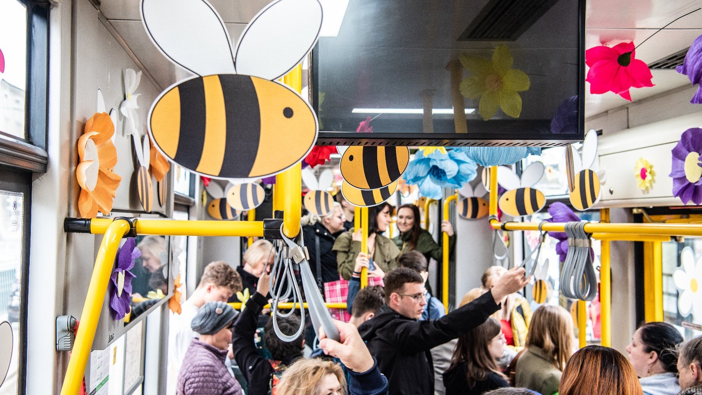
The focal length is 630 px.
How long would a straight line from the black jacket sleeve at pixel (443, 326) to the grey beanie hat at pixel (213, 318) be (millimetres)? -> 1181
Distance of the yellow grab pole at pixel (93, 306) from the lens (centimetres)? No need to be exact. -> 172
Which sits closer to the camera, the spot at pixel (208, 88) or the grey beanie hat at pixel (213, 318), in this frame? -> spot at pixel (208, 88)
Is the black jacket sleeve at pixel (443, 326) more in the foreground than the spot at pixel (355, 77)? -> no
